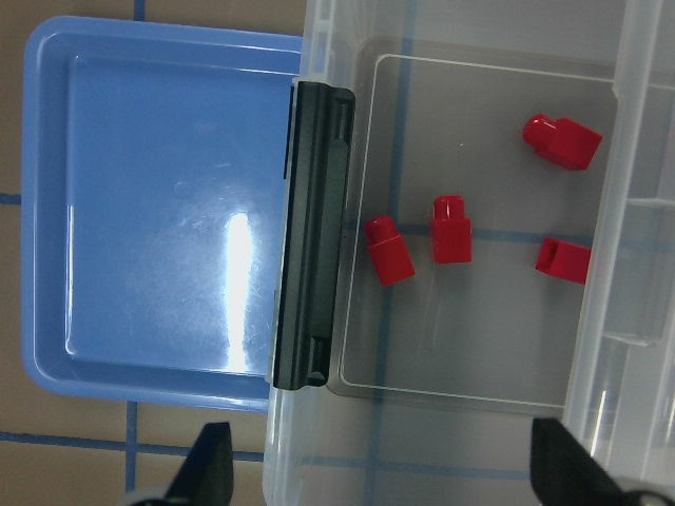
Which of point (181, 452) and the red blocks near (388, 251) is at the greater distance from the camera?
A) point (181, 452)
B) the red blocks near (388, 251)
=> A) point (181, 452)
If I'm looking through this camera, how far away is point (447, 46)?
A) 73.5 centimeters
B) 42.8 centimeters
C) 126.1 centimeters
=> B) 42.8 centimeters
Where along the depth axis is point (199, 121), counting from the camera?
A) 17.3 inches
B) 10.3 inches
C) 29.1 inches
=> A) 17.3 inches
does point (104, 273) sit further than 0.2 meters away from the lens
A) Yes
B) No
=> A) Yes
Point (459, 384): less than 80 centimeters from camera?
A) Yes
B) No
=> A) Yes
